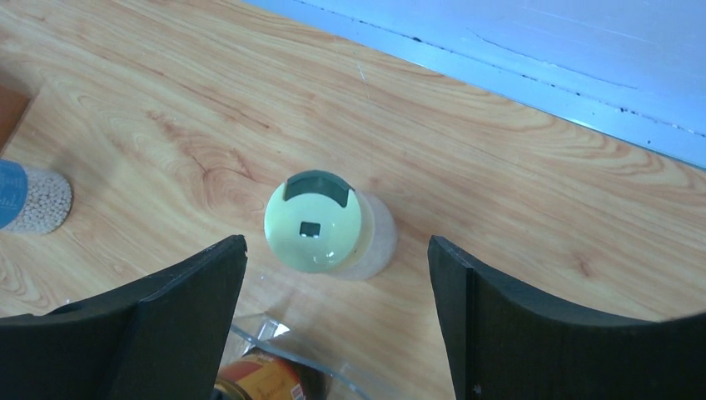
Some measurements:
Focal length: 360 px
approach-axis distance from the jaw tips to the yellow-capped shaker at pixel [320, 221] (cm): 1.6
